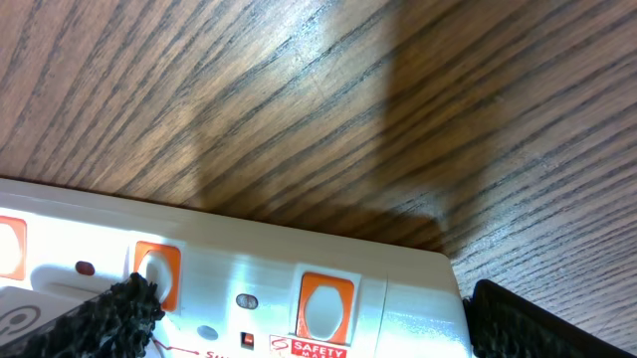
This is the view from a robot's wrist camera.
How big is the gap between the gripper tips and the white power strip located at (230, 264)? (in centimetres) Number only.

2.6

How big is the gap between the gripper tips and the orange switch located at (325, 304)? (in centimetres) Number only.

0.5

